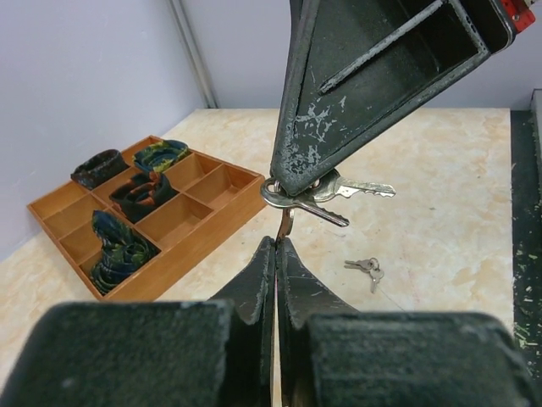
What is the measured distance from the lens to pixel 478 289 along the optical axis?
32.3cm

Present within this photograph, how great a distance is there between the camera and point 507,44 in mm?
103

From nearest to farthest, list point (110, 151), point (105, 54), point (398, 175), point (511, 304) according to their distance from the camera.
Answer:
point (511, 304) → point (398, 175) → point (110, 151) → point (105, 54)

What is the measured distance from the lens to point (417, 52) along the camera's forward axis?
11.7 cm

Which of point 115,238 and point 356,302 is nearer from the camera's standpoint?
point 356,302

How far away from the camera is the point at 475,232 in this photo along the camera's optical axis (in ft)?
1.232

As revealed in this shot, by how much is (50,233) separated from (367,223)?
0.453 meters

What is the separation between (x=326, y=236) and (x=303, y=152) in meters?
0.320

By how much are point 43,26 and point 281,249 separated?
662 millimetres

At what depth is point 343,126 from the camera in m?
0.114

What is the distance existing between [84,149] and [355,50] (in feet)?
2.193

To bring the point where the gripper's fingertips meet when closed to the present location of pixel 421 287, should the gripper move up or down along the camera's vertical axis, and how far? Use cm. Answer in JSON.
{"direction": "down", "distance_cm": 6.7}

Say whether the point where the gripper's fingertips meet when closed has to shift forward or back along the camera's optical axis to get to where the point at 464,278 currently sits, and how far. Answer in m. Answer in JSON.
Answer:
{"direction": "forward", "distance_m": 0.186}

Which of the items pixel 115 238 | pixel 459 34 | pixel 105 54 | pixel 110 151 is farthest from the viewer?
pixel 105 54

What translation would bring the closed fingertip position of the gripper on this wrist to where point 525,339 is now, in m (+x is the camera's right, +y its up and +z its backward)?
(0.214, -0.097, -0.132)

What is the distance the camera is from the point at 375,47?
11.0 cm

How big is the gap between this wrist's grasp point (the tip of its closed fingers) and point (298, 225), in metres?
0.302

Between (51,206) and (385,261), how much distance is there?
1.859ft

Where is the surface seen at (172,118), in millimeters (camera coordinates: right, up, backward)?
(-258, 215, -827)

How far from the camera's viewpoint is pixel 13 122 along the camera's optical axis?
536mm

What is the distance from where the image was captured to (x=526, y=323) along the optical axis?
29.1 centimetres

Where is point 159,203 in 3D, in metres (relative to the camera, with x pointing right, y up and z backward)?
(-0.166, 0.001, -0.475)

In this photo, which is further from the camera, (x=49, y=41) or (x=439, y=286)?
(x=49, y=41)

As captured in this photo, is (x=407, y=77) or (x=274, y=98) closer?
(x=407, y=77)

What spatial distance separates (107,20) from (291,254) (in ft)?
2.401

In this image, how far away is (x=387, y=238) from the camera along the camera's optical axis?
39.8 cm

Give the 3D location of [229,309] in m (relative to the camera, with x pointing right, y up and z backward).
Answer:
(-0.005, -0.012, -0.036)
